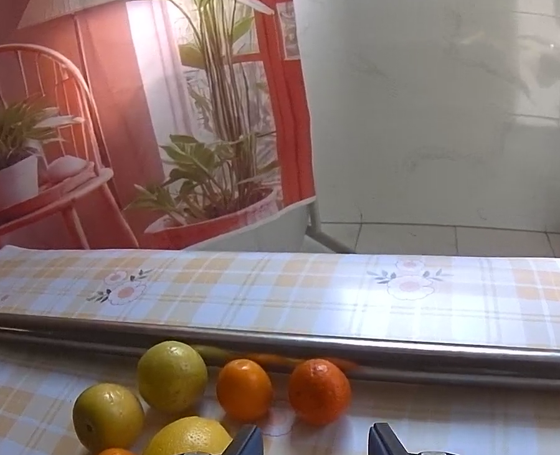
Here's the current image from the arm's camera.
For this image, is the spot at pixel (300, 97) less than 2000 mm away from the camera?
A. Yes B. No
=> A
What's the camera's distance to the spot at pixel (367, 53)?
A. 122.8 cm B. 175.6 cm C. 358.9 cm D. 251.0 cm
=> A
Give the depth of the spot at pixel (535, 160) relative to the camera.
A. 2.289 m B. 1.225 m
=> B
